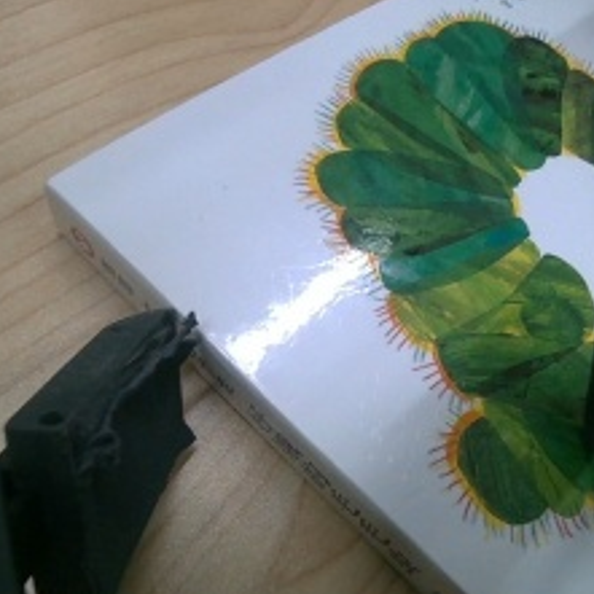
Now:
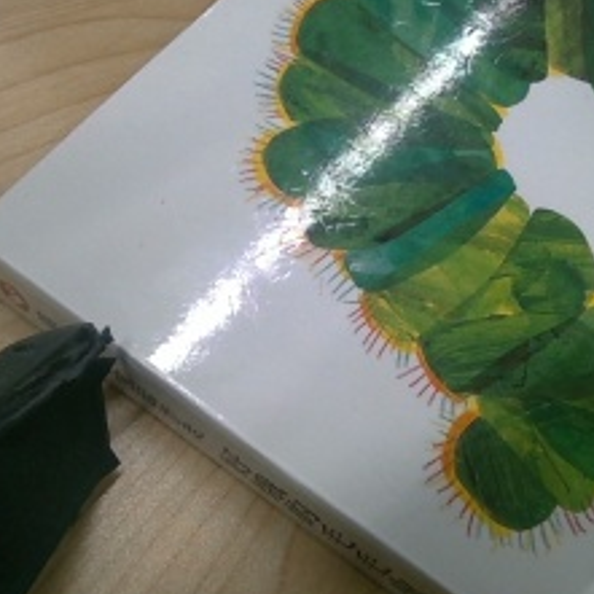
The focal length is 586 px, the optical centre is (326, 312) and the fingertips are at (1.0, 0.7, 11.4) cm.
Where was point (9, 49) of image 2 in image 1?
[57, 5]
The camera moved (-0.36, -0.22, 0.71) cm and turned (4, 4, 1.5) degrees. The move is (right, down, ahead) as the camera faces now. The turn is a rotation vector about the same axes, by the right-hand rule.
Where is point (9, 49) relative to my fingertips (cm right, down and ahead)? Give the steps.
In image 1: (57, 5)
Lens distortion: small
Corrected for the turn = (57, 5) rotated by (-4, -4, -1.5) degrees = (8, 53)
Shift in y = 53 − 49 = 4 px, too small to triangulate
Depth by eye ≈ 13.8 cm
Right of the camera ≈ -7.6 cm
Down from the camera ≈ -6.3 cm
Offset = (right, down, depth) − fingertips = (-7.6, -6.3, 13.8) − (1.0, 0.7, 11.4) = (-8.6, -7.0, 2.4) cm
Between the fingers? no
